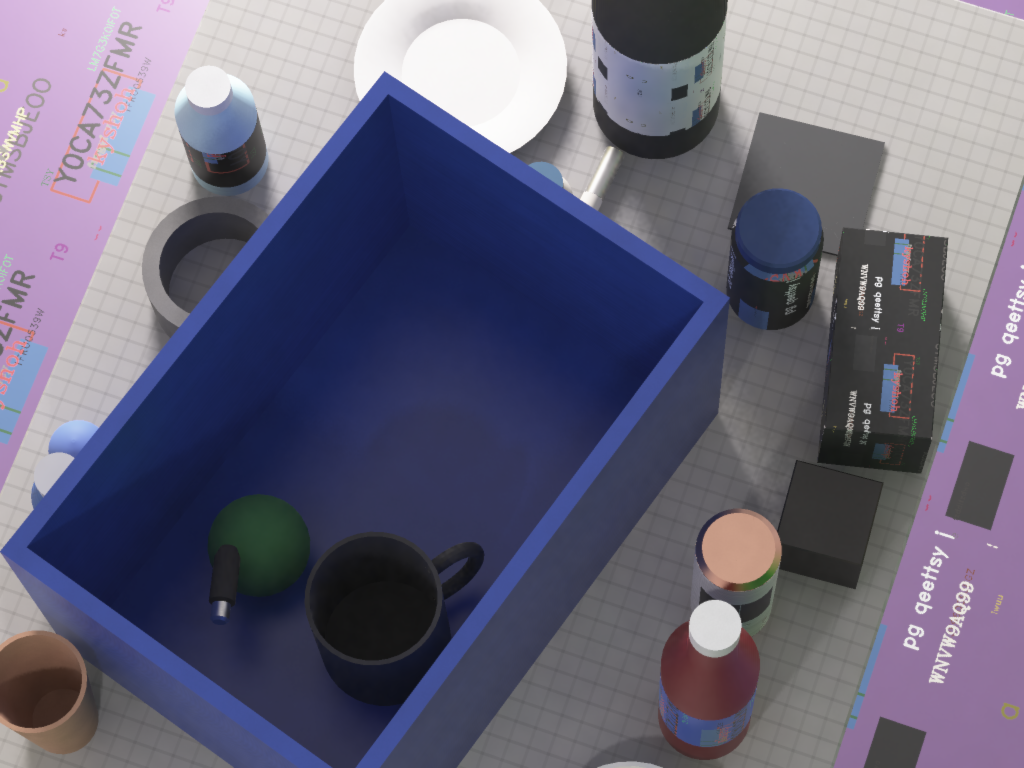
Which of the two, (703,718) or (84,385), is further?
(84,385)

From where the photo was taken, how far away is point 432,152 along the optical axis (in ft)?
6.39

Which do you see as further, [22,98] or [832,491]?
[22,98]

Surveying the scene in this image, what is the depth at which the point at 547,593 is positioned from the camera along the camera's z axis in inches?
75.11

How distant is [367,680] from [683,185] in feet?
1.39

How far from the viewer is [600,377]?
207.2cm

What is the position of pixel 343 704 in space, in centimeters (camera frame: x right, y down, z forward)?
(-11.0, 20.8, 200.5)

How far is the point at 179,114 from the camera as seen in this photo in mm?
2048

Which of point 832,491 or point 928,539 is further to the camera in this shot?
point 928,539

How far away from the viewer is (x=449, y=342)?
2.08 metres

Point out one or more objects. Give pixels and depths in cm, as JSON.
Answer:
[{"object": "jar", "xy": [774, 259], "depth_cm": 197.3}, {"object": "bottle", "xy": [708, 683], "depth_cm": 183.4}]

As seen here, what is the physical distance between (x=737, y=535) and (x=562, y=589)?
123 mm

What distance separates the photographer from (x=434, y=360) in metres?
2.08

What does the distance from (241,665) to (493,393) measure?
0.25 m

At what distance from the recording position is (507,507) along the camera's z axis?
2045 mm

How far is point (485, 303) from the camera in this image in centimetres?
209.2

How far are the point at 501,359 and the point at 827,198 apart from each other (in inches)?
9.86

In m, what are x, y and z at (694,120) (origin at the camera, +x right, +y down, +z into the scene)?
(0.123, -0.178, 2.082)
